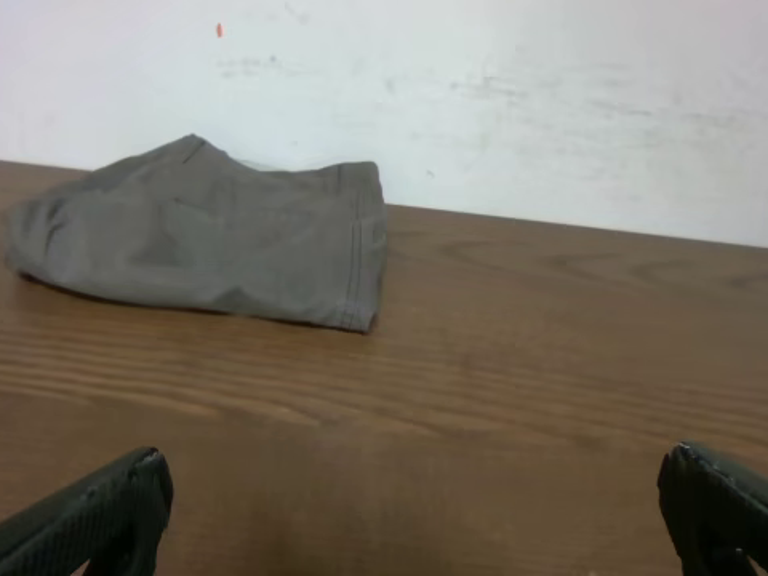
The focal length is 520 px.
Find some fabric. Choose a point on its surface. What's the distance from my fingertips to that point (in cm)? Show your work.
Where the fingertips would meet: pixel (411, 473), depth ≈ 9.5 cm
Fabric: pixel (183, 231), depth ≈ 43.0 cm
Ahead = object depth - fingertip depth = 43.0 - 9.5 = 33.5 cm
Right of the fingertips ≈ -19.3 cm
Down from the fingertips ≈ -8.2 cm
Straight-line distance = √(ahead² + right² + down²) = √(33.5² + (-19.3)² + (-8.2)²) = 39.5 cm
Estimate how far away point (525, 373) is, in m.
0.380
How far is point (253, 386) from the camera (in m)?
0.334
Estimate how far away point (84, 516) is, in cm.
7.3
